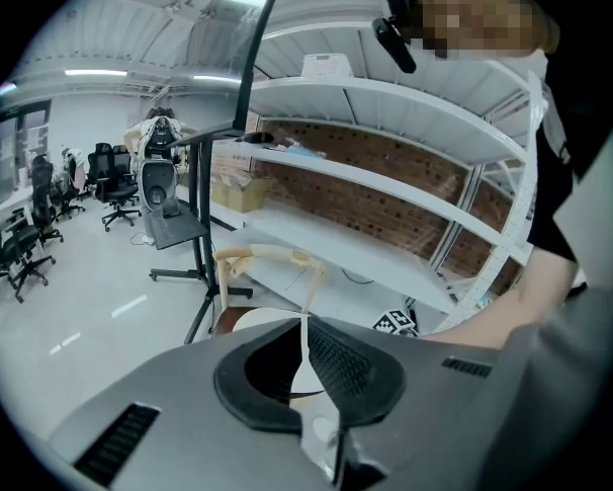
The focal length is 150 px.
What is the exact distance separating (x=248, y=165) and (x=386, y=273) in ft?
5.63

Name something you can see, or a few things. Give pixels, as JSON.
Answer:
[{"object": "cushion", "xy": [255, 319]}]

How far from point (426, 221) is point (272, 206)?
130.9 centimetres

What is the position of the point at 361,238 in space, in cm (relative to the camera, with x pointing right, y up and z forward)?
(42.3, 5.5, 113.3)

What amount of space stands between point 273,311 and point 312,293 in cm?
17.0

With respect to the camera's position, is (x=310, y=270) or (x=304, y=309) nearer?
(x=304, y=309)

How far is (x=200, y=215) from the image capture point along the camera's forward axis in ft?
2.25

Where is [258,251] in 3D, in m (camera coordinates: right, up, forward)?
(-0.170, -0.021, 0.524)

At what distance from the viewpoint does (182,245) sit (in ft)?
4.67

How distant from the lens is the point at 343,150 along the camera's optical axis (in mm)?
1144

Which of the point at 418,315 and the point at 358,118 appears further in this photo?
the point at 418,315

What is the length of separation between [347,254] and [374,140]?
960 mm

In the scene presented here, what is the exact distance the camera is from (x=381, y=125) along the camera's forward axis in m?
0.85

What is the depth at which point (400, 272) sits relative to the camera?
79.5cm

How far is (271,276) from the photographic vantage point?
1.15 metres

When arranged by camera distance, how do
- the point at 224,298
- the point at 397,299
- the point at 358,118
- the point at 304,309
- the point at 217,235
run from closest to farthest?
the point at 224,298 < the point at 304,309 < the point at 358,118 < the point at 397,299 < the point at 217,235

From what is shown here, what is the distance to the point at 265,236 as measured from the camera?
1.66m

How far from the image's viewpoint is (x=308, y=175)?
134.5 centimetres
